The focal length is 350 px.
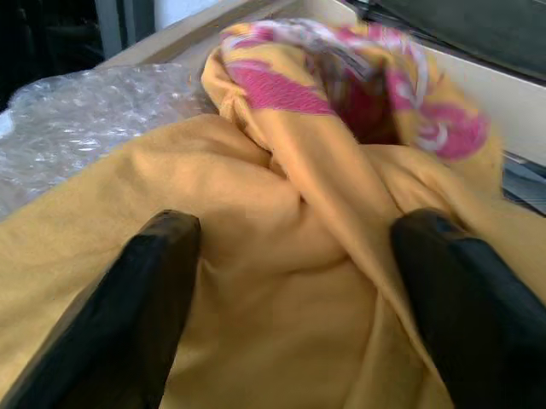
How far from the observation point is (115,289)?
0.203 feet

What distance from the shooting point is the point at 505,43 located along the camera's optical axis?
0.891 ft

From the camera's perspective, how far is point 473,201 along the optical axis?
0.320 feet

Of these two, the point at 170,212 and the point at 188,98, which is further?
the point at 188,98

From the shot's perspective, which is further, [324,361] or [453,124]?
[453,124]

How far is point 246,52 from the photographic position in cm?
12.3

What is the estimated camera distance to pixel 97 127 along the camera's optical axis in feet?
0.424

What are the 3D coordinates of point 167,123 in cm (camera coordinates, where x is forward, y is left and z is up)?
(13.4, 4.1, 3.0)

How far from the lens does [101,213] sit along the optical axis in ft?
0.324

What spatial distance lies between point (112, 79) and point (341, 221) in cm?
11.6

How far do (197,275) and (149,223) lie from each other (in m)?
0.021

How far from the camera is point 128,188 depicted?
104mm

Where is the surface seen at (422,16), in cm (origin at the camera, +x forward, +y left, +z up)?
(28.8, -12.2, 15.2)

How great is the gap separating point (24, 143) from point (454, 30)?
1.009ft

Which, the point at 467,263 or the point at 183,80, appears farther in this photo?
the point at 183,80

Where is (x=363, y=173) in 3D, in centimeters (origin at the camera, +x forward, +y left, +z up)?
(10.1, -2.5, 0.8)

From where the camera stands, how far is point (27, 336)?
0.274ft

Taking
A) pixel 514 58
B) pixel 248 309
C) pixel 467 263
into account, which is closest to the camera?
pixel 467 263

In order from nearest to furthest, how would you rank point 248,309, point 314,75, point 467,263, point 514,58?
point 467,263
point 248,309
point 314,75
point 514,58

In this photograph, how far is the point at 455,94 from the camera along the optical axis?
154mm

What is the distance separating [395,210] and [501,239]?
2.7 centimetres

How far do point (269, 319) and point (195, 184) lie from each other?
4.5 cm

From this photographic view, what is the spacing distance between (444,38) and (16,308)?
1.076 ft
